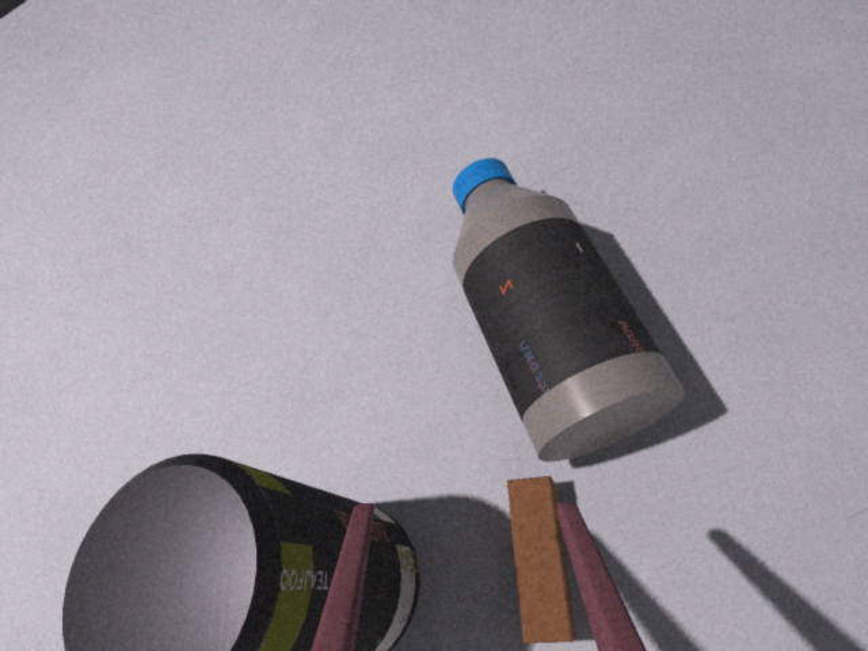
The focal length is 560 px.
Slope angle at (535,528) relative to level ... 0 deg
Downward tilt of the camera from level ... 60 deg
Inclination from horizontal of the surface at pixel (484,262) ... 34 deg
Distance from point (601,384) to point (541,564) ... 8 centimeters
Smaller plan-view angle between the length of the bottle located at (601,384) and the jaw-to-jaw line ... 70 deg
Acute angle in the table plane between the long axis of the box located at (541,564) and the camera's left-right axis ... 87 deg
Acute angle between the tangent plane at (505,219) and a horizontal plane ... 3 deg
